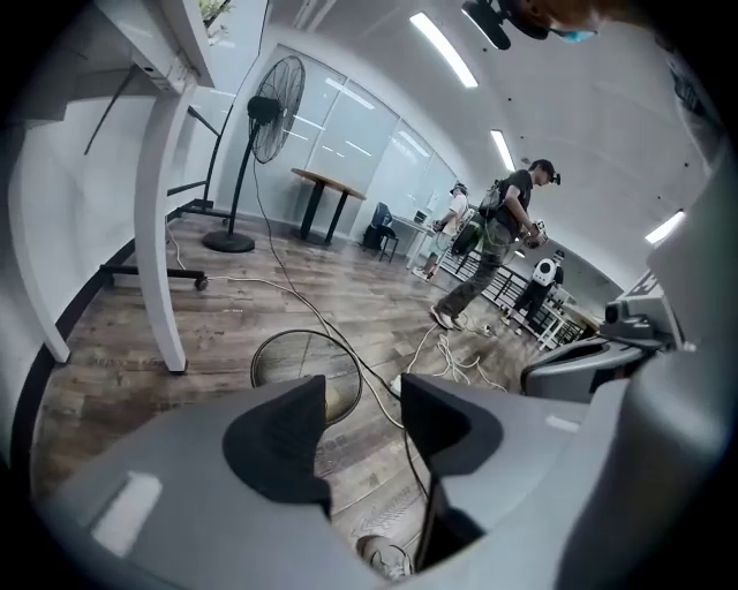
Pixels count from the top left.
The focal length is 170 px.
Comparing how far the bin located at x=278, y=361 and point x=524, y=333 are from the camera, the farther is point x=524, y=333.
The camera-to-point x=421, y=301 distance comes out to 6.0 feet.
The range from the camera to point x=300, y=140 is 6.0 feet.
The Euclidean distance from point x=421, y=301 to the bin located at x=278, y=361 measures 5.3 feet.
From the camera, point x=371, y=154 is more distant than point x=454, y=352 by 4.2 feet.
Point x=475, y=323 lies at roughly 6.5 feet from the camera.
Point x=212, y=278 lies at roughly 2.5 feet from the camera.
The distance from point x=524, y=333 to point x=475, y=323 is 6.4 feet.
